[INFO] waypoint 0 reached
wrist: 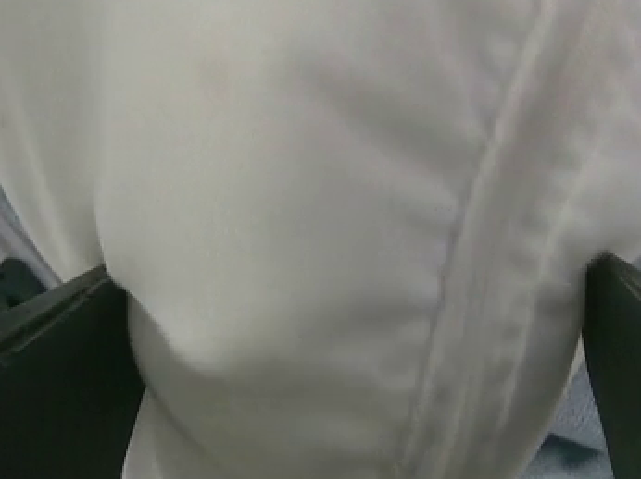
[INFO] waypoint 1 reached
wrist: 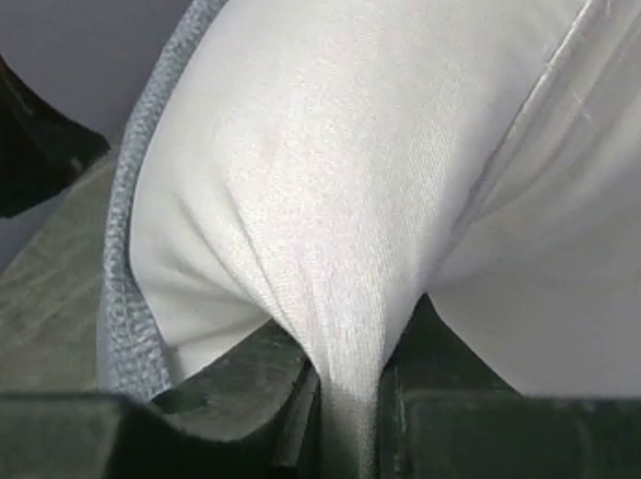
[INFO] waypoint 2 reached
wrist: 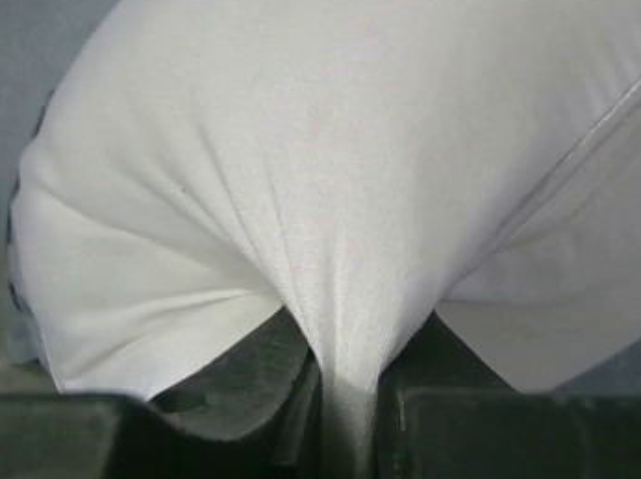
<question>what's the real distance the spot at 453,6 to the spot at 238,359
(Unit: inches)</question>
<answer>2.6 inches.</answer>
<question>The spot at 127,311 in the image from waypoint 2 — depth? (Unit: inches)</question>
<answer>5.8 inches.</answer>
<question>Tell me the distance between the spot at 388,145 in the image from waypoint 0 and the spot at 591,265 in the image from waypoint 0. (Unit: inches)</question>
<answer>2.2 inches.</answer>
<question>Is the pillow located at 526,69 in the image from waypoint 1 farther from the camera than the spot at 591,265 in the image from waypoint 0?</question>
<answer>No.</answer>
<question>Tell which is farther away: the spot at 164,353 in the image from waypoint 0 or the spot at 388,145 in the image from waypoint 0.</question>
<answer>The spot at 164,353 in the image from waypoint 0.</answer>
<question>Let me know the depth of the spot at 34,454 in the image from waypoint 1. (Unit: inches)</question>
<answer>1.4 inches.</answer>
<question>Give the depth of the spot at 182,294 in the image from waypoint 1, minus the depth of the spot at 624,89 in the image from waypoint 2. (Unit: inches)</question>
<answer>0.9 inches.</answer>
